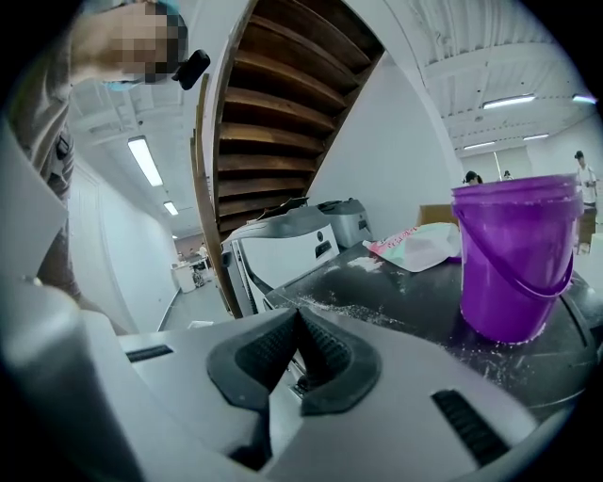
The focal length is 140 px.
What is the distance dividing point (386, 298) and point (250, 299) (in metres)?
0.710

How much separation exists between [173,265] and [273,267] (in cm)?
460.5

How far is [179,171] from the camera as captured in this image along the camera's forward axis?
80.42 inches

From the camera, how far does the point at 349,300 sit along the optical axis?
9.79 inches

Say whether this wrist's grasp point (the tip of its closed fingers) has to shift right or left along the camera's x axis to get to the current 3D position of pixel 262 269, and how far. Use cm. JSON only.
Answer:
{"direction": "left", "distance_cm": 17.0}

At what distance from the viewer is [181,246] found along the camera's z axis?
379.4 centimetres

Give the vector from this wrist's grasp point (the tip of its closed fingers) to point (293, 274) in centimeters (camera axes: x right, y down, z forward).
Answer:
(-2.6, 9.6, 48.8)

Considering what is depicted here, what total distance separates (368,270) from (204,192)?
168.6 cm

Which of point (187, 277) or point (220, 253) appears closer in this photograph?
point (220, 253)

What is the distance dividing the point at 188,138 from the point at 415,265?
8.401 feet

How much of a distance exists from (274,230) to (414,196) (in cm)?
121.4

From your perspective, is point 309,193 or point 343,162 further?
point 309,193

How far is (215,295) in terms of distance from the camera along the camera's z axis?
277.9 centimetres

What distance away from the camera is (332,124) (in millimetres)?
1250

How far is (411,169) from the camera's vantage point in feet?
3.170

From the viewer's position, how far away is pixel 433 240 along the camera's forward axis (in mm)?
246

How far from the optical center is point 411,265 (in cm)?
26.3

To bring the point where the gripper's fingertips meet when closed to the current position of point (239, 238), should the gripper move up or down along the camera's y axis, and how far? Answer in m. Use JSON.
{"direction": "up", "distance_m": 0.058}

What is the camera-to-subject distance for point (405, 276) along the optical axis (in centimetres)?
26.3

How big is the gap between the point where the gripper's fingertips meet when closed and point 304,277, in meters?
0.318

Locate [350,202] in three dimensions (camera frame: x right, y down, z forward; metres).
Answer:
(0.426, -0.316, 1.161)

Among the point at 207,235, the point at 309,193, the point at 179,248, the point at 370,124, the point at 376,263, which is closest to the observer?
the point at 376,263

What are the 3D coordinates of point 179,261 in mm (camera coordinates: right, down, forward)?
(-3901, 695, 3716)

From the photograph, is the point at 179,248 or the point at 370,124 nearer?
the point at 370,124

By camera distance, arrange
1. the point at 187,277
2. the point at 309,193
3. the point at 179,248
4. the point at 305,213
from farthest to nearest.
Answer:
the point at 179,248 > the point at 187,277 > the point at 309,193 > the point at 305,213

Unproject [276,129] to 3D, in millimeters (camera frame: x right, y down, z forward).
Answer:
(-225, -1008, 1098)

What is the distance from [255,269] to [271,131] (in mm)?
1187
